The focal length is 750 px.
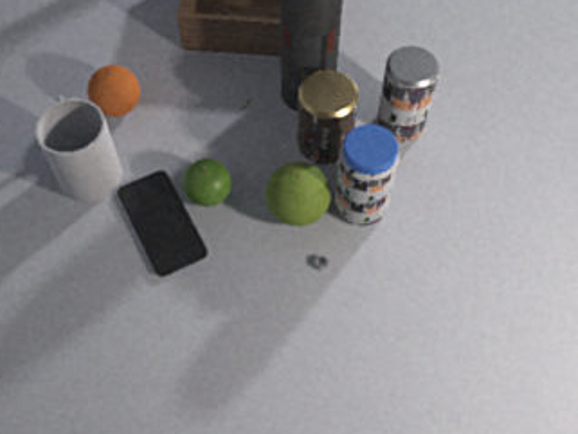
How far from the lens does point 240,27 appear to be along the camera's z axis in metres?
1.05

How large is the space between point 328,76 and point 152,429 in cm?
46.8

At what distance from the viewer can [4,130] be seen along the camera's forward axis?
3.377ft

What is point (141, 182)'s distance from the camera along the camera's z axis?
0.98 meters

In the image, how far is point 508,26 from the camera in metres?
1.13

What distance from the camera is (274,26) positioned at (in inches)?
41.06

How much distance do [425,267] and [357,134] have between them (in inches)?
7.54

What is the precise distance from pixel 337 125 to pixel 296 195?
104mm

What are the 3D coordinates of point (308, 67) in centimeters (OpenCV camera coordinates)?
(2.5, -19.1, 96.2)

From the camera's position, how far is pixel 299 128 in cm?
96.8

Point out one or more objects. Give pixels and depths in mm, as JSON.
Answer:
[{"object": "phone", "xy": [162, 224], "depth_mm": 948}, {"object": "mug", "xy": [85, 166], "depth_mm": 906}, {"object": "bottle", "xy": [308, 8], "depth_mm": 878}, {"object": "jar", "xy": [366, 173], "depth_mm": 852}]

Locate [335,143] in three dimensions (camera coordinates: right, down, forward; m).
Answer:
(0.059, -0.094, 0.958)

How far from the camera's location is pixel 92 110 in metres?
0.93

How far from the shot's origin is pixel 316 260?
3.030ft
